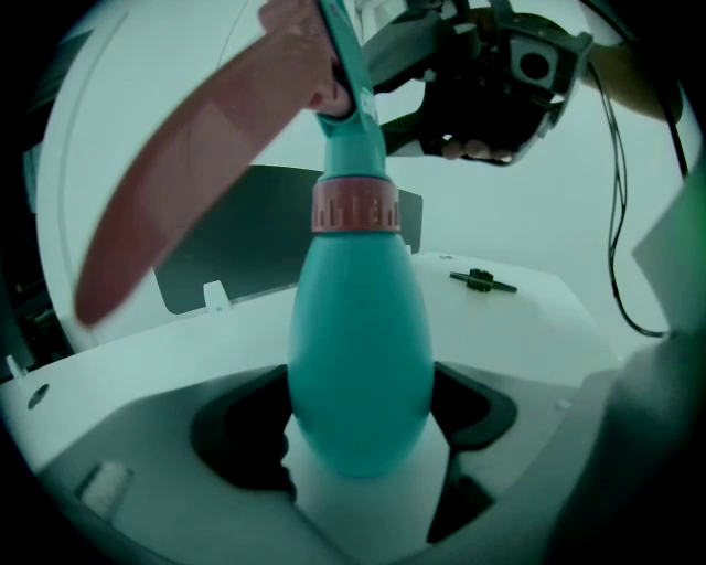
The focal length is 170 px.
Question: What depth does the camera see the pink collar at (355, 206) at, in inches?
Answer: about 2.8in

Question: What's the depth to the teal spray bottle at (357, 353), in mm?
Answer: about 65mm

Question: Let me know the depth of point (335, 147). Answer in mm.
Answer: about 73mm

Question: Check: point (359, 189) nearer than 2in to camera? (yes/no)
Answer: no

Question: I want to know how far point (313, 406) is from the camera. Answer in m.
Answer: about 0.071m

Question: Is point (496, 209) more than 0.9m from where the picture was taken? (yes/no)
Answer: no

